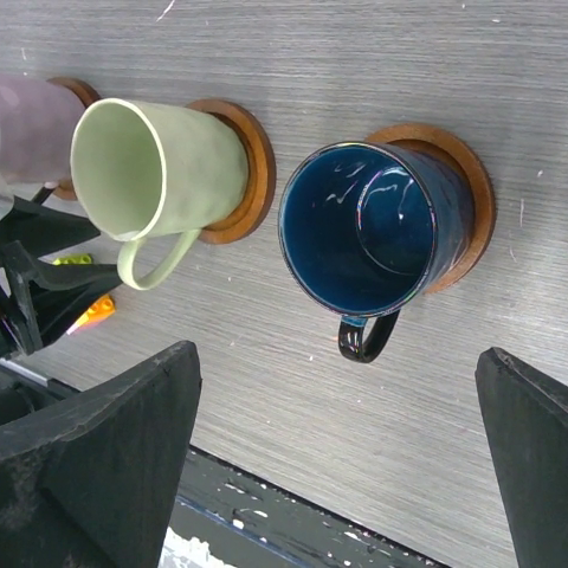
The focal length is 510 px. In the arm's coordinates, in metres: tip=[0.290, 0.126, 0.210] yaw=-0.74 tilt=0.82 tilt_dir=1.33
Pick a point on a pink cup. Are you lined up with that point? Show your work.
Pink cup: pixel (17, 113)
Where the gripper would land, going straight down: (484, 268)
Gap right in the picture ≈ -0.335 m
Gap up in the picture ≈ 0.109 m
Picture right, in the arm's axes = (cos(yaw), sin(yaw)) = (cos(-0.74), sin(-0.74)) = (0.738, -0.674)
Picture up, in the arm's axes = (-sin(yaw), cos(yaw)) = (0.674, 0.738)
Move = gap right × picture right + gap up × picture up = -0.335 × (0.738, -0.674) + 0.109 × (0.674, 0.738) = (-0.174, 0.306) m
New position = tip + move = (0.290, 0.126) + (-0.174, 0.306) = (0.116, 0.432) m
Distance to move = √((-0.174)² + 0.306²) = 0.352 m
Lined up (within 0.02 m)? 0.352 ≥ 0.02, so no
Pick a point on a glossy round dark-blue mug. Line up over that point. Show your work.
Glossy round dark-blue mug: pixel (376, 201)
Where the gripper would land, going straight down: (484, 268)
Gap right in the picture ≈ -0.068 m
Gap up in the picture ≈ 0.042 m
Picture right, in the arm's axes = (cos(yaw), sin(yaw)) = (cos(-0.74), sin(-0.74)) = (0.738, -0.674)
Picture up, in the arm's axes = (-sin(yaw), cos(yaw)) = (0.674, 0.738)
Move = gap right × picture right + gap up × picture up = -0.068 × (0.738, -0.674) + 0.042 × (0.674, 0.738) = (-0.022, 0.077) m
New position = tip + move = (0.290, 0.126) + (-0.022, 0.077) = (0.268, 0.203) m
Distance to move = √((-0.022)² + 0.077²) = 0.080 m
Already lined up (within 0.02 m)? 0.080 ≥ 0.02, so no
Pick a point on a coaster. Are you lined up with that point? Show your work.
Coaster: pixel (436, 141)
Where the gripper would land, going straight down: (484, 268)
Gap right in the picture ≈ -0.029 m
Gap up in the picture ≈ 0.078 m
Picture right, in the arm's axes = (cos(yaw), sin(yaw)) = (cos(-0.74), sin(-0.74)) = (0.738, -0.674)
Picture up, in the arm's axes = (-sin(yaw), cos(yaw)) = (0.674, 0.738)
Move = gap right × picture right + gap up × picture up = -0.029 × (0.738, -0.674) + 0.078 × (0.674, 0.738) = (0.031, 0.077) m
New position = tip + move = (0.290, 0.126) + (0.031, 0.077) = (0.321, 0.203) m
Distance to move = √(0.031² + 0.077²) = 0.083 m
Lined up (within 0.02 m)? 0.083 ≥ 0.02, so no
